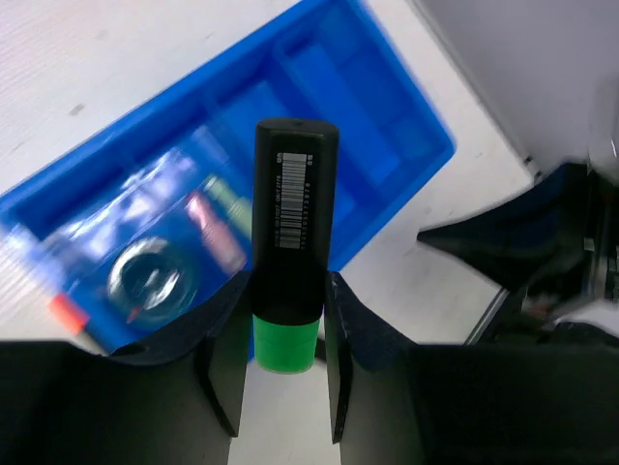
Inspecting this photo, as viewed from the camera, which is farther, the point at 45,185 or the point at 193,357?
the point at 45,185

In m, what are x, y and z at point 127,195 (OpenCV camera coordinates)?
(-0.155, -0.036, 0.334)

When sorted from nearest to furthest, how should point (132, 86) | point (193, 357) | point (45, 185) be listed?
1. point (193, 357)
2. point (45, 185)
3. point (132, 86)

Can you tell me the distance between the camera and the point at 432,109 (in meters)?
0.369

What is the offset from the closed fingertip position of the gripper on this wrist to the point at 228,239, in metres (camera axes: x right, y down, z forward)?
(-0.064, -0.013, 0.208)

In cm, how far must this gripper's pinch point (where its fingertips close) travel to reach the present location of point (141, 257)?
16.3

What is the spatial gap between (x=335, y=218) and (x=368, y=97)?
134mm

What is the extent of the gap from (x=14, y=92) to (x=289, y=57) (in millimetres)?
252

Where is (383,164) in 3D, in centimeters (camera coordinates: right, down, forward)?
(9.4, -8.3, 43.8)

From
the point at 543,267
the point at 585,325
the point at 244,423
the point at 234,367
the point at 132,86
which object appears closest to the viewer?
the point at 234,367

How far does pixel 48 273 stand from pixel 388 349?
0.254 meters

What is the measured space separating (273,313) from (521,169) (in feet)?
1.774

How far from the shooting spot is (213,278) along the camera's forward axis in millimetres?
357

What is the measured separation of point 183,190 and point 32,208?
12.4 centimetres

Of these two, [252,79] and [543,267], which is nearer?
[543,267]

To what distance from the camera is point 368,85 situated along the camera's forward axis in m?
0.395

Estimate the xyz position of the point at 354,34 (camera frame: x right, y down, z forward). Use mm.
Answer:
(51, -195, 365)

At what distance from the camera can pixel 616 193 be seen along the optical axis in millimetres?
185

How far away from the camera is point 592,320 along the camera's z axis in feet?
1.898

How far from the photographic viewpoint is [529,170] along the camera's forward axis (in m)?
0.559

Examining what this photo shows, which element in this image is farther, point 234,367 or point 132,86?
point 132,86

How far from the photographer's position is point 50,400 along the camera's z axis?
33mm

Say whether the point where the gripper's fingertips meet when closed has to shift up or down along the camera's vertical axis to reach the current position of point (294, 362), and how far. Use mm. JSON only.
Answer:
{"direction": "down", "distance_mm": 29}

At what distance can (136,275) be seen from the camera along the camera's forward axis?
0.876 feet

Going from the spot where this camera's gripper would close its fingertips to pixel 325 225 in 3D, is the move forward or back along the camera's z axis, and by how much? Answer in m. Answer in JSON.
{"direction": "back", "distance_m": 0.030}

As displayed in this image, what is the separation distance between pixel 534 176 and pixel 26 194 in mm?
617

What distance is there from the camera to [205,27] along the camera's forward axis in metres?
0.371
